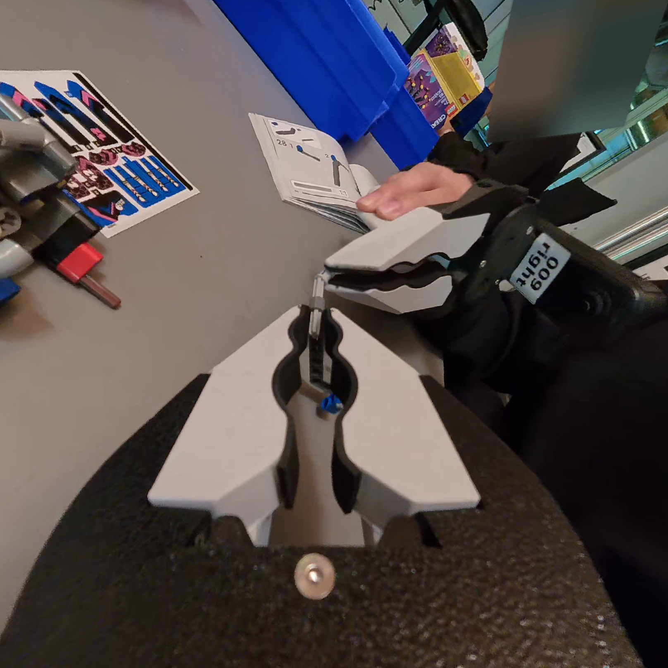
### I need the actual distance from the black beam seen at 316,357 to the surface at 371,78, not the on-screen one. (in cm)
37.2cm or so.

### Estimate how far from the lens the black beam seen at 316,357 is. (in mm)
It's about 150mm away.

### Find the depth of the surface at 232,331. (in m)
0.178m, roughly.

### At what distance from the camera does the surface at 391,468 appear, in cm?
Close to 7.0cm.

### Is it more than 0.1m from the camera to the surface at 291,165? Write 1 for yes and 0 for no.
1

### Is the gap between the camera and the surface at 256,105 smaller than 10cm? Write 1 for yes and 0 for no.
0

